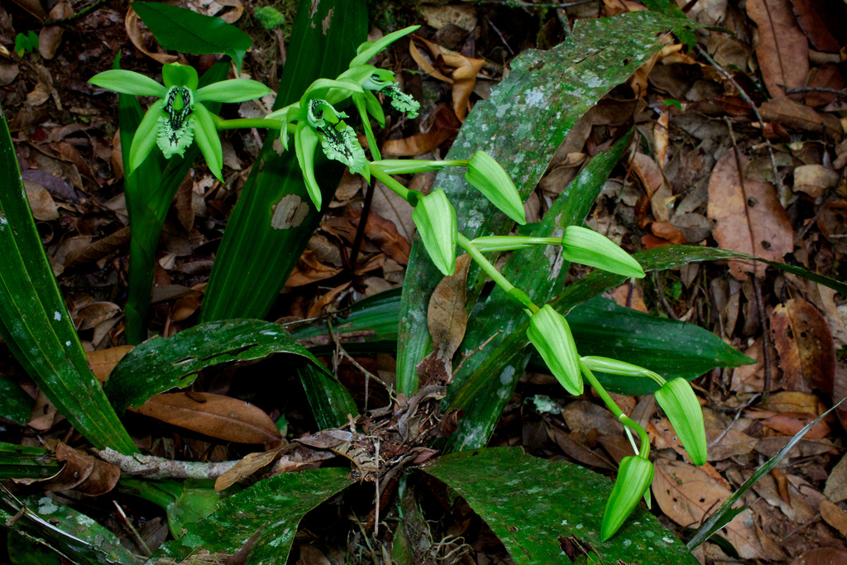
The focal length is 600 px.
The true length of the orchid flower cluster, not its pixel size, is 31.9 cm.
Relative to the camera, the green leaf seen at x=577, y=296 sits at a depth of 29.0 cm.
